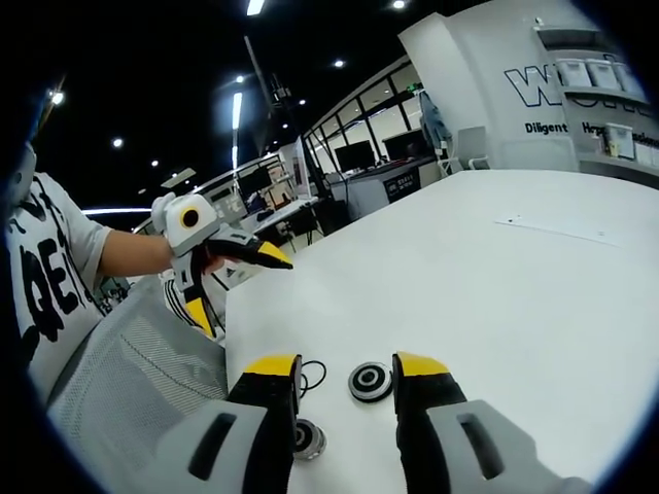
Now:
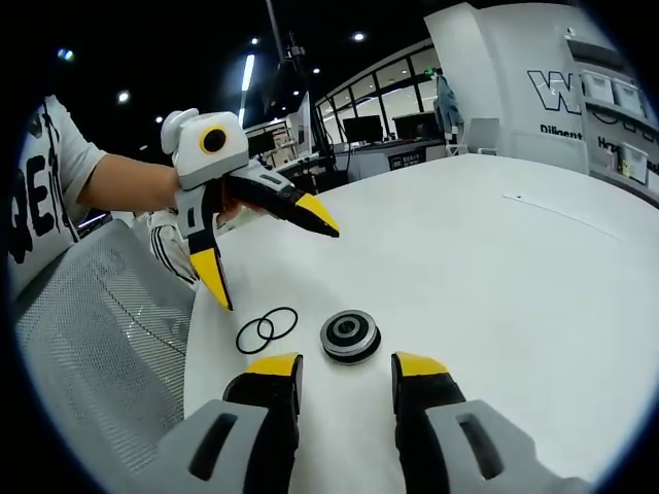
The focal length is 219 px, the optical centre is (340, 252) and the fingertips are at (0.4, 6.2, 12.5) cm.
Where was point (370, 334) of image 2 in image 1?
[386, 380]
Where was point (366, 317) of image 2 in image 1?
[382, 367]
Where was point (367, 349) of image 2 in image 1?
[385, 392]
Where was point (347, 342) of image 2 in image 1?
[370, 388]
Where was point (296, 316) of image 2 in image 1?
[324, 368]
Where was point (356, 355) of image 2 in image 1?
[377, 397]
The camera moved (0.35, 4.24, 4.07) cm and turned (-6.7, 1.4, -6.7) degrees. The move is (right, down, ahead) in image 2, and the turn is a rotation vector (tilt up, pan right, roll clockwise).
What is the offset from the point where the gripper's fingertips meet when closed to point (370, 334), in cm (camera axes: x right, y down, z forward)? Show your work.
In image 1: (386, 380)
Lens distortion: too large to triangulate
Depth ≈ 14.6 cm
Right of the camera ≈ 2.1 cm
Down from the camera ≈ 5.8 cm
Offset = (right, down, depth) - fingertips = (2.1, 5.8, 14.6) - (0.4, 6.2, 12.5) = (1.7, -0.4, 2.1) cm
Would closing now pinch that exact spot? no
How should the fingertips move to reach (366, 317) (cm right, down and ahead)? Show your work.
In image 1: (382, 367)
Lens distortion: too large to triangulate
Depth ≈ 15.9 cm
Right of the camera ≈ 1.9 cm
Down from the camera ≈ 4.9 cm
Offset = (right, down, depth) - fingertips = (1.9, 4.9, 15.9) - (0.4, 6.2, 12.5) = (1.5, -1.3, 3.4) cm
Would closing now pinch that exact spot? no
